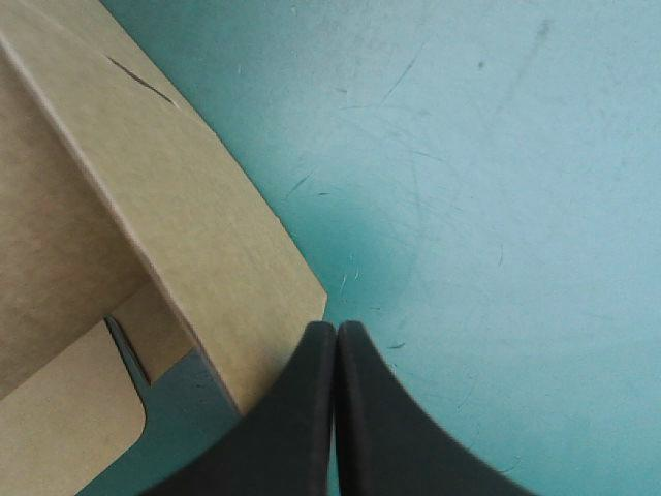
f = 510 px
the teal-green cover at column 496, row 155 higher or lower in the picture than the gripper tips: Higher
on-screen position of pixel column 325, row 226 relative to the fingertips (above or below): Above
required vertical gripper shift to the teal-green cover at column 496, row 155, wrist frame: 0.5 in up
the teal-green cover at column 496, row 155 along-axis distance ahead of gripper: 6.3 in
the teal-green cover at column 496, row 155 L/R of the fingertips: Right
